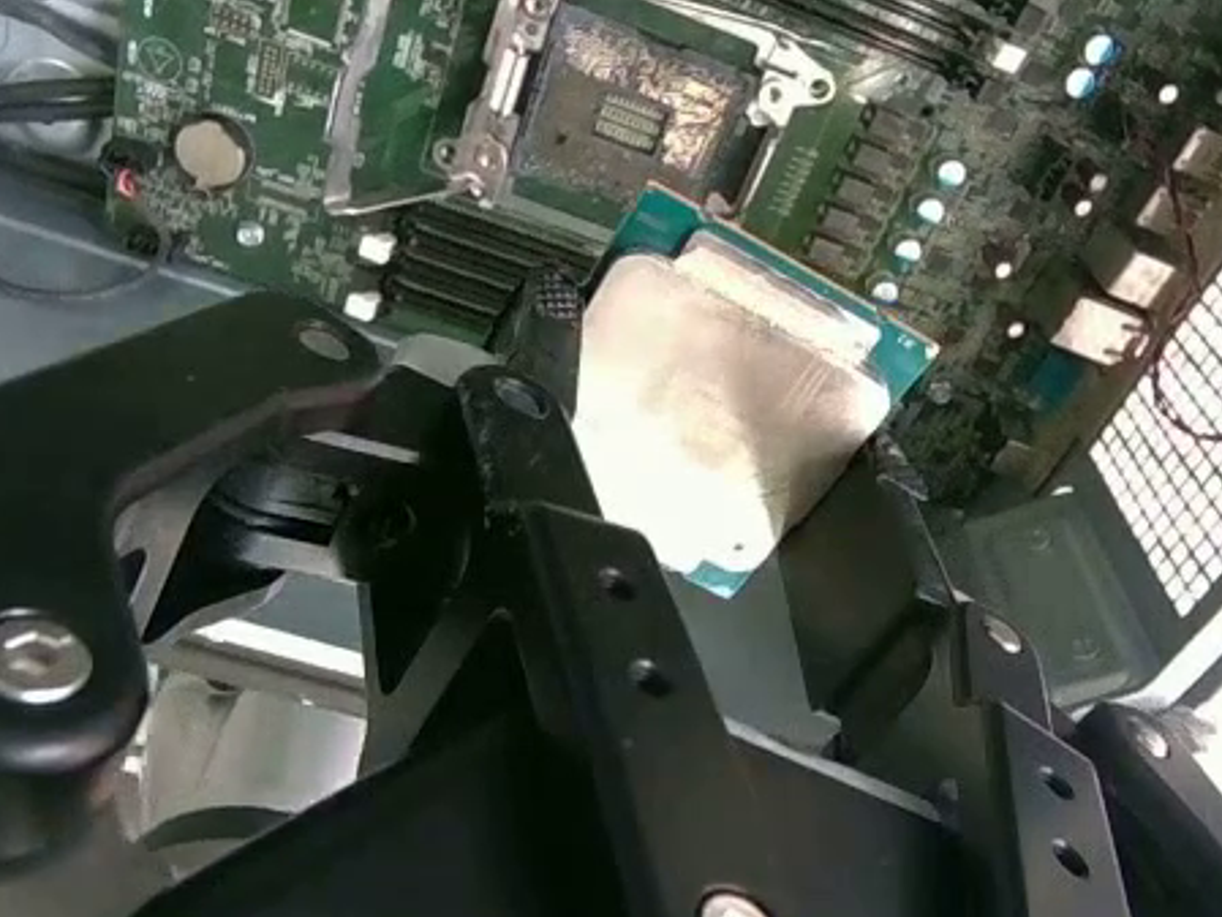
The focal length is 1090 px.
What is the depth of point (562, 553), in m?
0.09
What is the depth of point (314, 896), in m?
0.06
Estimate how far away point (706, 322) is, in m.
0.14
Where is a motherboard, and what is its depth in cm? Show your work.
Position in the image: (918, 50)
Edge pixels: (110, 161), (1166, 161)
Size in pixels = 1166 - 110 = 1056 px
Real size ≈ 30.3 cm
Distance = focal length * real size / size in pixels = 1090 * 30.3 / 1056 = 31.3 cm
